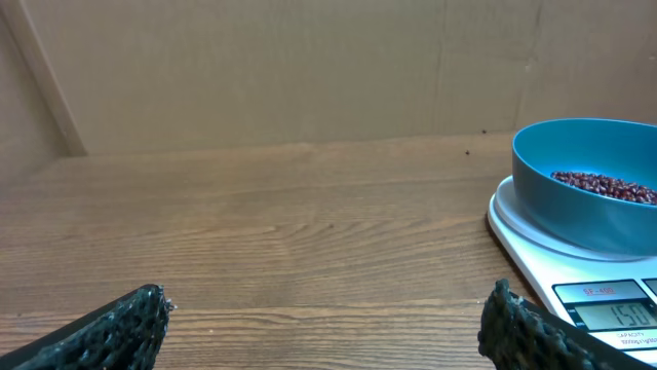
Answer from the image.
the light-blue bowl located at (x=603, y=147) lateral displacement from the gripper axis (centimeters; positive means right): +29.4
TCP line-up move for the display (centimeters; count right and down as positive): (+21.8, +12.5)
the white scale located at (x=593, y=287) left/right of gripper: right
fingertips to the display along approach axis (centimeters): 11.1
